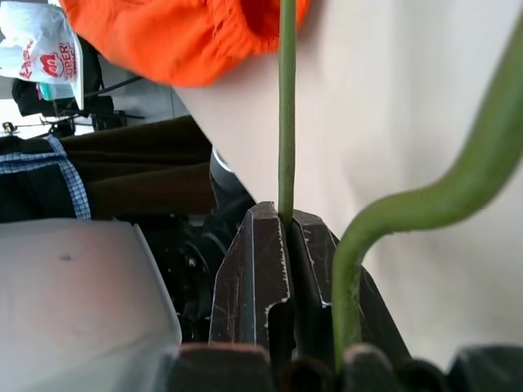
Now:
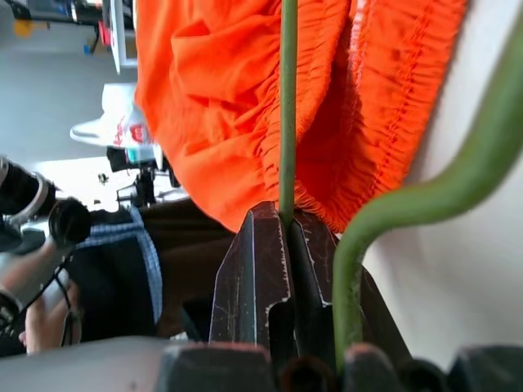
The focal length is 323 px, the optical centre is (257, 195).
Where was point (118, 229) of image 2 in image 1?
[36, 159]
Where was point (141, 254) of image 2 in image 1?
[65, 183]
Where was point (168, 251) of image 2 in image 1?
[95, 182]
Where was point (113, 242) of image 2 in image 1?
[30, 171]
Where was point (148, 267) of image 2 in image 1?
[74, 197]
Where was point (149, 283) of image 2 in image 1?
[76, 213]
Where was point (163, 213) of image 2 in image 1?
[88, 146]
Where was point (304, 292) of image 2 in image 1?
on the gripper
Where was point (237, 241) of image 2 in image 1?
on the gripper
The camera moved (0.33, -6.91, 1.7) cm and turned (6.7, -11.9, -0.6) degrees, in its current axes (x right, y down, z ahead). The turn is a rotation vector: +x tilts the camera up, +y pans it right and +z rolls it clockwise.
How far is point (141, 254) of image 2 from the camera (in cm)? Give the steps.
In image 1: (65, 183)
Lens distortion: small
Without the rotation = (65, 183) rotated by (-6.7, 11.9, 0.6) degrees = (147, 219)
Parallax in y = 219 - 254 = -35 px
Pixels from centre = 219 - 195 = 24 px
Depth = (focal length * move down - pixels from centre * move ahead) / parallax = (323 * (-6.91) - 24 * 1.7) / (-35) = (-2231.93 - 40.8) / (-35) = -2272.73 / (-35) = 64.9 cm
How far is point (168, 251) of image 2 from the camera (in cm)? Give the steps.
In image 1: (95, 182)
Lens distortion: small
Without the rotation = (95, 182) rotated by (-6.7, 11.9, 0.6) degrees = (172, 218)
Parallax in y = 218 - 251 = -33 px
Pixels from centre = 218 - 195 = 23 px
Depth = (focal length * move down - pixels from centre * move ahead) / parallax = (323 * (-6.91) - 23 * 1.7) / (-33) = (-2231.93 - 39.1) / (-33) = -2271.03 / (-33) = 68.8 cm
